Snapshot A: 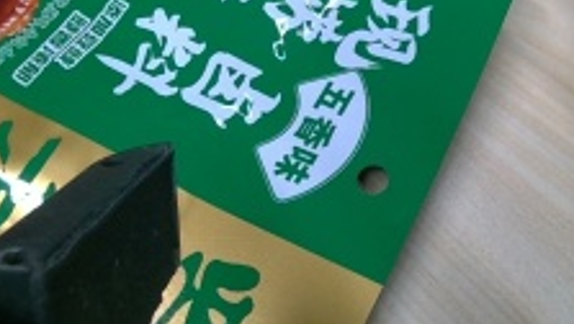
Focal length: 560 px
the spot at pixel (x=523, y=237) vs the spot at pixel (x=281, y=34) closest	The spot at pixel (x=523, y=237).
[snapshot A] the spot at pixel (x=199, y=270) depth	135 millimetres.
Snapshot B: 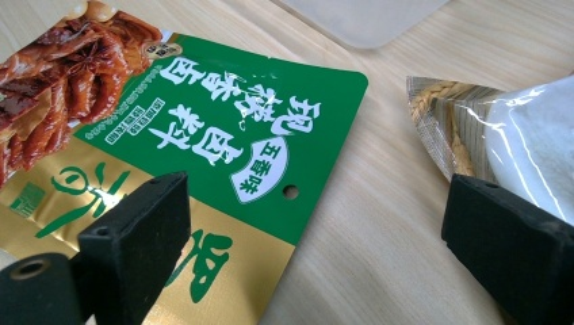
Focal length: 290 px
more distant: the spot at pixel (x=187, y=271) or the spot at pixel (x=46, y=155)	The spot at pixel (x=46, y=155).
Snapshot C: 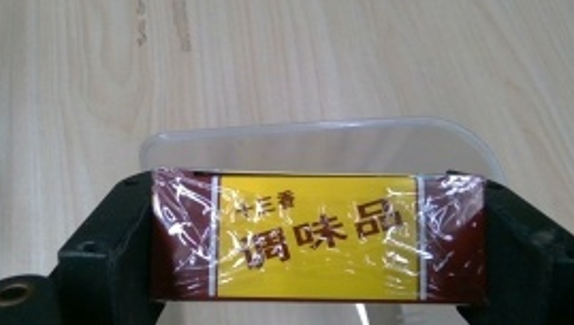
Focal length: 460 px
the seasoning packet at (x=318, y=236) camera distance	77 millimetres.
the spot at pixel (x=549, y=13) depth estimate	330 millimetres.
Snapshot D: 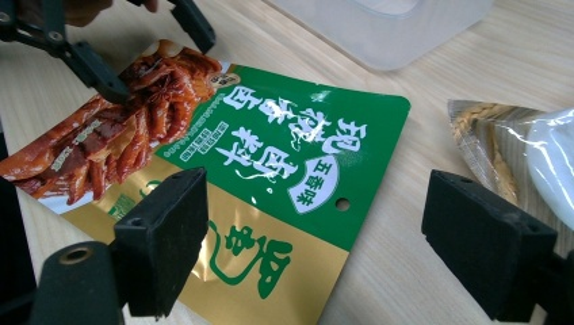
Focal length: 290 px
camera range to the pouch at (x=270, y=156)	180 millimetres.
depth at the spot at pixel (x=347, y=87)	221 millimetres.
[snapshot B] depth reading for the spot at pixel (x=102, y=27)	206 millimetres.
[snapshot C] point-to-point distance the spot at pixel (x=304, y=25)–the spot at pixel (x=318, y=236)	238 millimetres.
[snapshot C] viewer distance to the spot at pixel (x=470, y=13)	319 millimetres.
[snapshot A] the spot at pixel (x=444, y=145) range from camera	141 millimetres.
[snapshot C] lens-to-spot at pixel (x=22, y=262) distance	215 millimetres.
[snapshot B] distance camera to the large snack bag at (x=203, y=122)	162 millimetres.
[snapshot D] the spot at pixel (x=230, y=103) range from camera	205 millimetres.
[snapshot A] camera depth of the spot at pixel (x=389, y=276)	135 millimetres.
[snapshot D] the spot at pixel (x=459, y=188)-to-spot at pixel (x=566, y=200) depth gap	46 millimetres.
